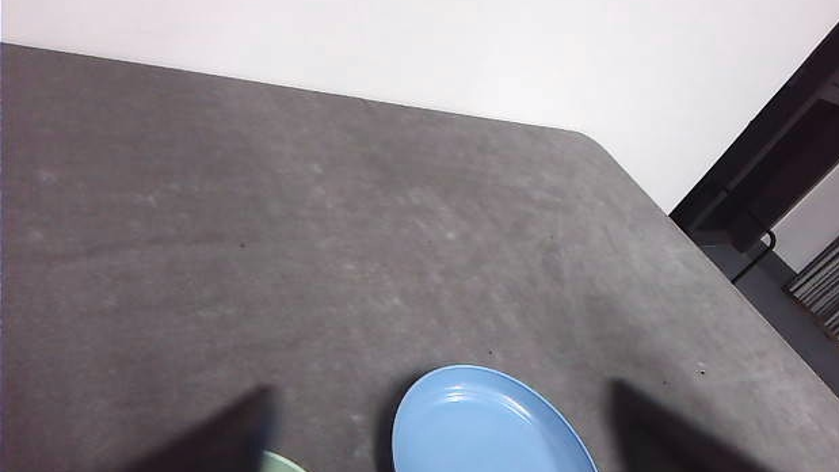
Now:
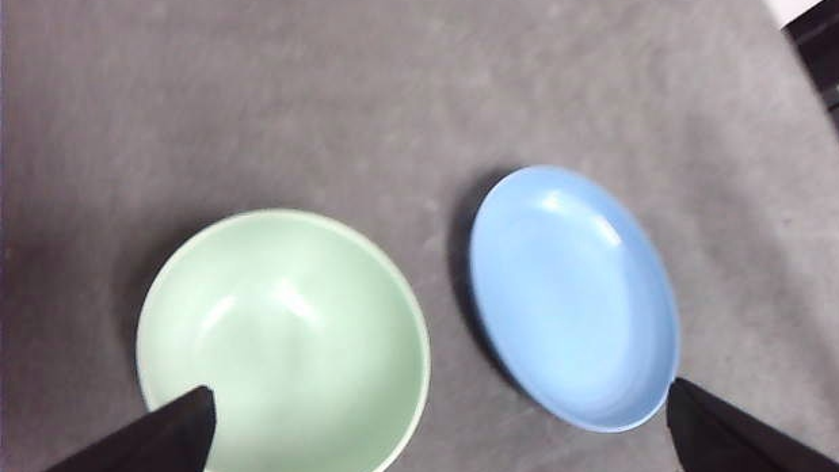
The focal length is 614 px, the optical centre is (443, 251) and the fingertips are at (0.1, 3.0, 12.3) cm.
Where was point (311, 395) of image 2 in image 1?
out of view
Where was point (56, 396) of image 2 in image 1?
out of view
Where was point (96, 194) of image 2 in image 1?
[57, 461]
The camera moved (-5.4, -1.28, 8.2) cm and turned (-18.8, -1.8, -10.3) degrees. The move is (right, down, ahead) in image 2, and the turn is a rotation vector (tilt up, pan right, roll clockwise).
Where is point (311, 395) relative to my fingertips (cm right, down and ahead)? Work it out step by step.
In image 1: out of view, so can't triangulate
Depth ≈ 32.8 cm
Right of the camera = (x - centre x) × depth / focal length = (311 - 443) × 32.8 / 614 = -7.1 cm
Down from the camera = (y - centre y) × depth / focal length = (395 - 251) × 32.8 / 614 = 7.7 cm
Offset = (right, down, depth) - fingertips = (-7.1, 7.7, 32.8) - (0.1, 3.0, 12.3) = (-7.2, 4.7, 20.5) cm
Would the fingertips close on that exact spot? no
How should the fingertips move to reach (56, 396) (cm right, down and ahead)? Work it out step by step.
In image 1: out of view, so can't triangulate
Depth ≈ 27.3 cm
Right of the camera = (x - centre x) × depth / focal length = (56 - 443) × 27.3 / 614 = -17.2 cm
Down from the camera = (y - centre y) × depth / focal length = (396 - 251) × 27.3 / 614 = 6.4 cm
Offset = (right, down, depth) - fingertips = (-17.2, 6.4, 27.3) - (0.1, 3.0, 12.3) = (-17.3, 3.4, 15.0) cm
Would the fingertips close on that exact spot? no
